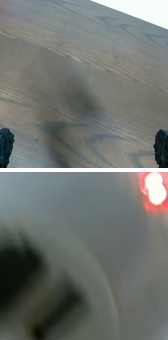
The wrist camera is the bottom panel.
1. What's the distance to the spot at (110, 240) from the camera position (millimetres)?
approx. 87 millimetres
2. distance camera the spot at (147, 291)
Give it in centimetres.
approx. 8.6 centimetres
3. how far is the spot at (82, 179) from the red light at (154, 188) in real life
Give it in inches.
approx. 0.7 inches
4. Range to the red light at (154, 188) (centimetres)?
approx. 8.4 centimetres
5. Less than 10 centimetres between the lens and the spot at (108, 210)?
yep
